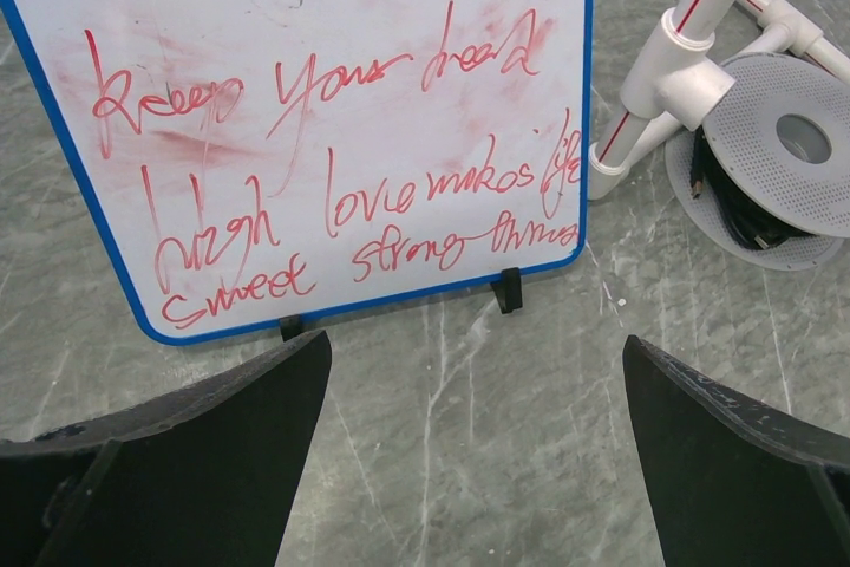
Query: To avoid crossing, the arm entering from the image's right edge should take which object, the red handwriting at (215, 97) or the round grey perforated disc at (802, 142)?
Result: The round grey perforated disc.
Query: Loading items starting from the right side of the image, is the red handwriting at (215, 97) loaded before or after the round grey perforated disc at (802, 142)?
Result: After.
